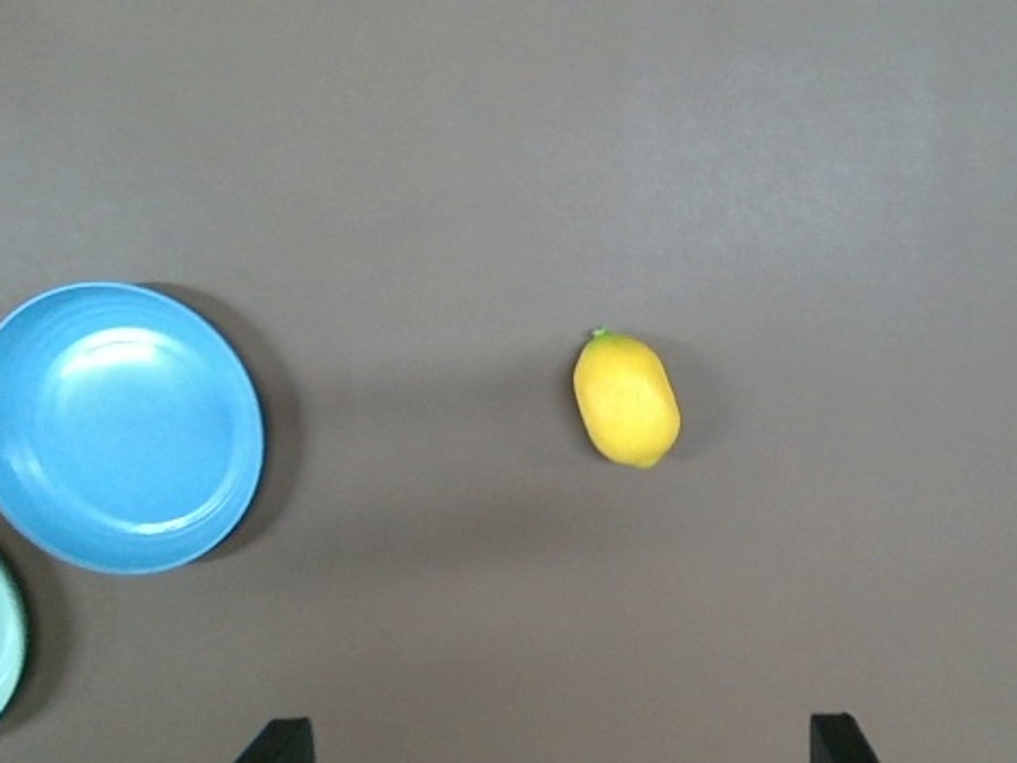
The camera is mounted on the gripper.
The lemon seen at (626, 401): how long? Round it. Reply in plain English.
4 inches or so.
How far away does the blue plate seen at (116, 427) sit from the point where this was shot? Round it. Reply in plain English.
It's 23 inches away.
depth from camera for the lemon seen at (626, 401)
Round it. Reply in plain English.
I'd estimate 20 inches.
